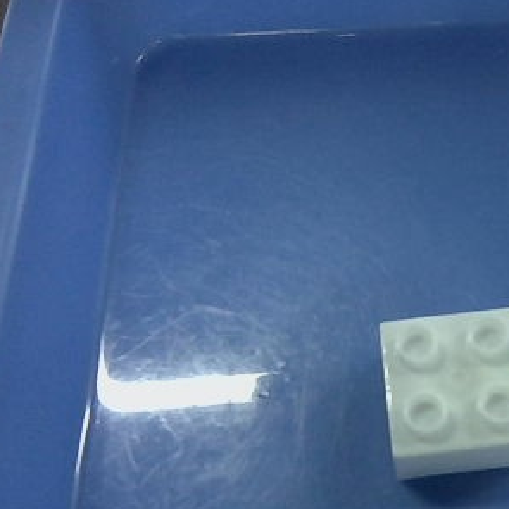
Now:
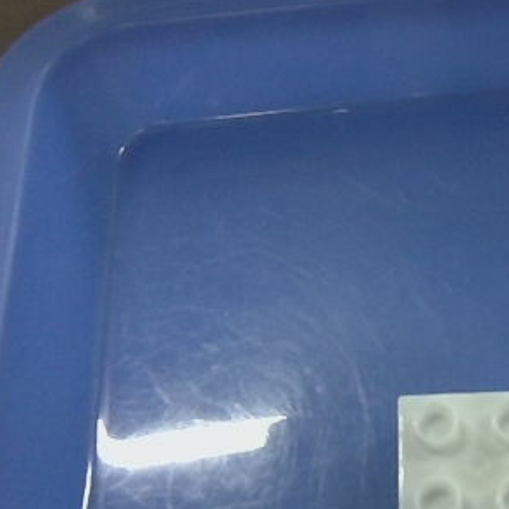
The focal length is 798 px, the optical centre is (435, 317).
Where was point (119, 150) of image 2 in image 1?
[138, 59]
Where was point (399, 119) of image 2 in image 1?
[401, 46]
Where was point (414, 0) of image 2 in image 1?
out of view
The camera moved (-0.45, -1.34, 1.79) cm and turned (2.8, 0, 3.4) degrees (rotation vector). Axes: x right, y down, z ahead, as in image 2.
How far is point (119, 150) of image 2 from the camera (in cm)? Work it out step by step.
Same point in image 1: (138, 59)
Lens distortion: small
Corrected for the turn = (138, 59) rotated by (-2.8, 0, -3.4) degrees = (129, 119)
Disparity in y = 119 - 150 = -31 px
Pixels from centre = 119 - 317 = -198 px
Depth = (focal length · move down - pixels from centre · move ahead) / disparity = (798 · (-1.34) - (-198) · 1.79) / (-31) = (-1069.32 - (-354.42)) / (-31) = -714.9 / (-31) = 23.1 cm
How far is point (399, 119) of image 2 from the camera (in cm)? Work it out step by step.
Same point in image 1: (401, 46)
Lens distortion: small
Corrected for the turn = (401, 46) rotated by (-2.8, 0, -3.4) degrees = (387, 91)
Disparity in y = 91 - 119 = -28 px
Pixels from centre = 91 - 317 = -226 px
Depth = (focal length · move down - pixels from centre · move ahead) / disparity = (798 · (-1.34) - (-226) · 1.79) / (-28) = (-1069.32 - (-404.54)) / (-28) = -664.78 / (-28) = 23.7 cm
